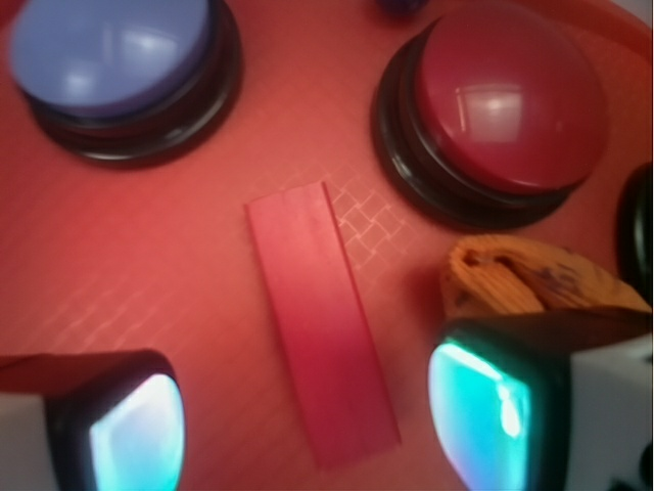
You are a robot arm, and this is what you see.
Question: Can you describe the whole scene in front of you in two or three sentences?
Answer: I'm looking down at a red surface with a faint woven texture, where a long red block lies between my gripper's two fingers. A blue domed button and a red domed button sit beyond it, both with black bases. A folded orange cloth lies on the right, next to one of my fingers.

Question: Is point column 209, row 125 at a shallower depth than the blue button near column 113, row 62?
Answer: No

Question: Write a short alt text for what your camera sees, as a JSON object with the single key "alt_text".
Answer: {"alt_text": "A long red block on a red surface between two gripper fingers, with a blue button, a red button and a folded orange cloth nearby."}

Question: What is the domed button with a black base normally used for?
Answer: It is normally pressed to trigger something, such as a sound or a signal.

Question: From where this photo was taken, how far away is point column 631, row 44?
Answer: 156 mm

